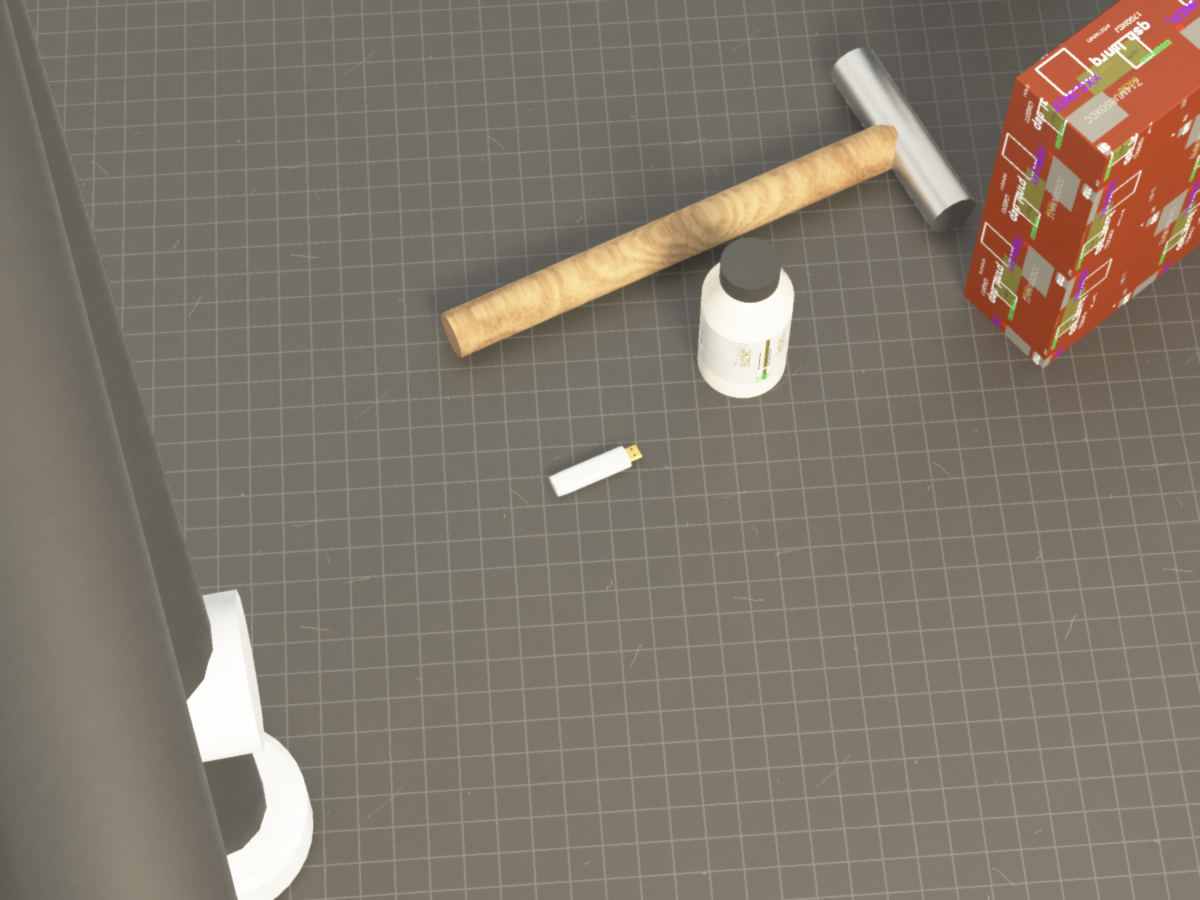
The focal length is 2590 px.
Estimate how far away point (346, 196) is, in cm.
140.0
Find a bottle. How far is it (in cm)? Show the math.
Pixel: (745, 319)
Endpoints: (700, 313), (790, 321)
Span in pixels = sqrt((790 - 700)^2 + (321 - 313)^2) = 90 px
Physical span ≈ 4.5 cm
Distance from the camera = focal length * physical span / span in pixels = 2590 * 4.5 / 90 = 129.5 cm
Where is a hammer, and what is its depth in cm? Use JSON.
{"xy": [737, 211], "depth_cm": 136.7}
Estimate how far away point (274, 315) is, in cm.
136.6
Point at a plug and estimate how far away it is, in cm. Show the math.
Pixel: (594, 469)
Endpoints: (553, 487), (638, 450)
Span in pixels = sqrt((638 - 553)^2 + (487 - 450)^2) = 93 px
Physical span ≈ 4.8 cm
Distance from the camera = focal length * physical span / span in pixels = 2590 * 4.8 / 93 = 133.7 cm
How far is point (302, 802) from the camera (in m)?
1.208
